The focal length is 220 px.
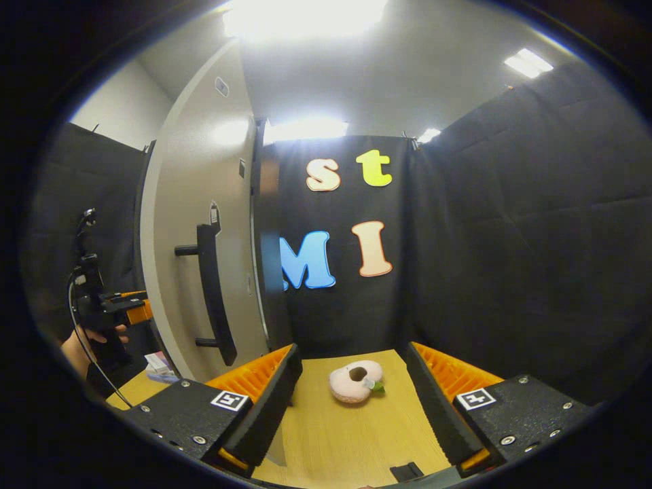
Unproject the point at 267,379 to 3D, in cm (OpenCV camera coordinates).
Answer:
(-3.8, 8.8, 10.1)

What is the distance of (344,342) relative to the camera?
921 mm

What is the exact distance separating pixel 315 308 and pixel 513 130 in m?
1.158

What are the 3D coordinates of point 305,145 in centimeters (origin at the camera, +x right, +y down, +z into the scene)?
(-13.0, -62.0, 108.1)

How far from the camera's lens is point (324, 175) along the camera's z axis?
1053 mm

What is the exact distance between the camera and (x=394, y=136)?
1120 millimetres

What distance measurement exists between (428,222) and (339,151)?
2.069 ft

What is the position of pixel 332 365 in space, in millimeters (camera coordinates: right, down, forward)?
(11, 574, 785)

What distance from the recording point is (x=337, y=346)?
3.018 ft

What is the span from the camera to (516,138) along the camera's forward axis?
424 millimetres

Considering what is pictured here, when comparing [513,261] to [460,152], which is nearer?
[513,261]

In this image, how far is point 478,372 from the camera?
7.4 cm

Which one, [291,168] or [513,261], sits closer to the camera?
[513,261]

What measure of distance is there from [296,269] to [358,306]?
343 millimetres

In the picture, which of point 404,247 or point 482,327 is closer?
point 482,327

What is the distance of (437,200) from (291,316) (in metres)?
0.898

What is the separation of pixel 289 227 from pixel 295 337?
1.920 feet

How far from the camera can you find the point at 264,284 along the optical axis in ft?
1.428

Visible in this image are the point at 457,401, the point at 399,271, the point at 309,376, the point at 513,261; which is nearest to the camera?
the point at 457,401

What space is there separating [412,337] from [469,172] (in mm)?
893

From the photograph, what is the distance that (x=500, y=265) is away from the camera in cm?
52.9

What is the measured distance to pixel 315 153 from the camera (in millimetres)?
1075

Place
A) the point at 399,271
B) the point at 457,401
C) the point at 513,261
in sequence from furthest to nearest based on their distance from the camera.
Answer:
the point at 399,271 > the point at 513,261 > the point at 457,401
